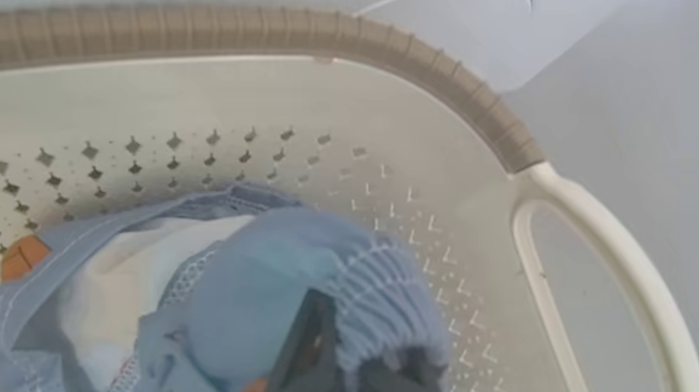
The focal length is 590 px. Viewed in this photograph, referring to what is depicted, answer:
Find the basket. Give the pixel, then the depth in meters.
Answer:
[80, 36], 0.156 meters

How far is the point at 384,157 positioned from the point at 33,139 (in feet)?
0.36

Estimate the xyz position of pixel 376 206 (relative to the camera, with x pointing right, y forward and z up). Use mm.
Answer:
(11, 233, -5)

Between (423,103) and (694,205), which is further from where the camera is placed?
(694,205)

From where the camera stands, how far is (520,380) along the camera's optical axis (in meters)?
0.20

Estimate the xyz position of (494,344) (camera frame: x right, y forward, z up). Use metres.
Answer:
(0.053, 0.211, -0.055)

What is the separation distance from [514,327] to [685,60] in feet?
1.05

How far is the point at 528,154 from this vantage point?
0.591ft

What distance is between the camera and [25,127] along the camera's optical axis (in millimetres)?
168

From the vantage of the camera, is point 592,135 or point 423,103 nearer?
point 423,103

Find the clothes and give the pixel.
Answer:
(140, 334)

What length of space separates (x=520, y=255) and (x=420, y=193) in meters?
0.04

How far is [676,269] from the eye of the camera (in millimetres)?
351

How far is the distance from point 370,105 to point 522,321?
0.292 ft

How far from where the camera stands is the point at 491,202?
0.19 m

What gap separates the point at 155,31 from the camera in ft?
0.53

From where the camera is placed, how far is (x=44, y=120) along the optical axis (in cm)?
16.8

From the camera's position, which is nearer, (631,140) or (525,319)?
(525,319)

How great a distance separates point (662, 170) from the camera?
37.7 centimetres
